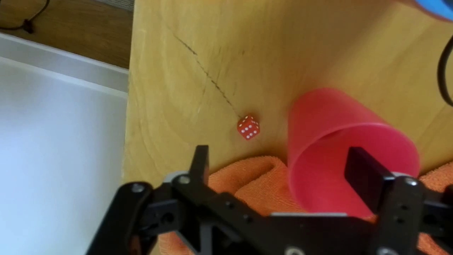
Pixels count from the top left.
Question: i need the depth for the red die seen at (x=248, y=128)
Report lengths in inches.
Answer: 9.0

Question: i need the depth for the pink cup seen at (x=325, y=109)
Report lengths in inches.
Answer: 6.9

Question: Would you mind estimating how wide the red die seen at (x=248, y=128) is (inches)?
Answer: 0.8

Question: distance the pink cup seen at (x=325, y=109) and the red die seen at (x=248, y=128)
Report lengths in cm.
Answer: 7.3

